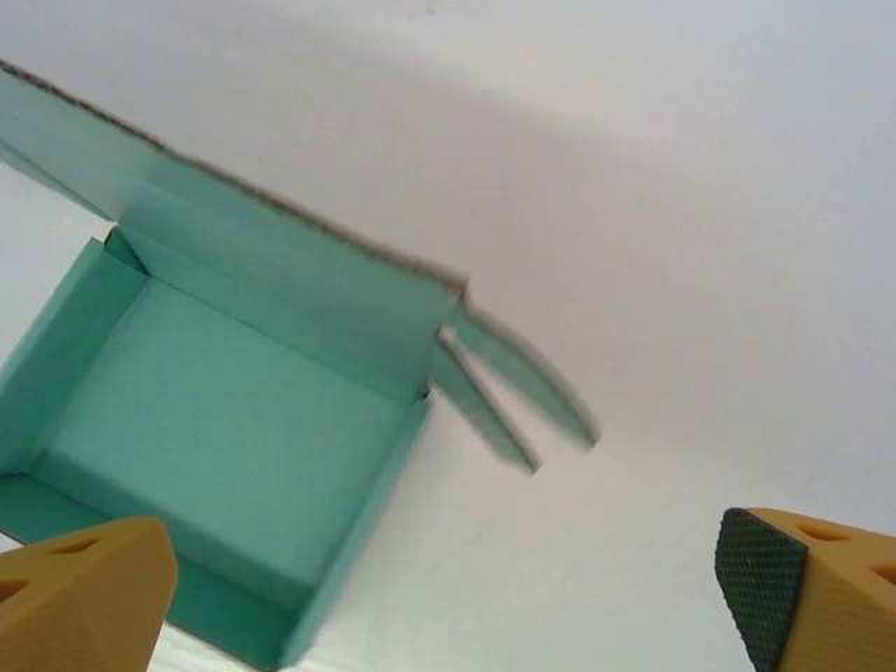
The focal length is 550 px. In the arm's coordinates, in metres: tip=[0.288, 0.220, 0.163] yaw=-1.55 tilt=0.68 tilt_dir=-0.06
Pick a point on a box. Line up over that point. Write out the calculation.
Box: at (226, 371)
Spot straight below the gripper: (433, 492)
Gap right in the picture ≈ -0.090 m
Gap up in the picture ≈ 0.051 m
Picture right, in the arm's axes = (cos(yaw), sin(yaw)) = (cos(-1.55), sin(-1.55)) = (0.021, -1.000)
Picture up, in the arm's axes = (-sin(yaw), cos(yaw)) = (1.000, 0.021)
Move = gap right × picture right + gap up × picture up = -0.090 × (0.021, -1.000) + 0.051 × (1.000, 0.021) = (0.049, 0.091) m
Goal = tip + move = (0.288, 0.220) + (0.049, 0.091) = (0.337, 0.311) m
Length of the move = √(0.049² + 0.091²) = 0.103 m
Lined up before the move (within 0.02 m)? 0.103 ≥ 0.02, so no
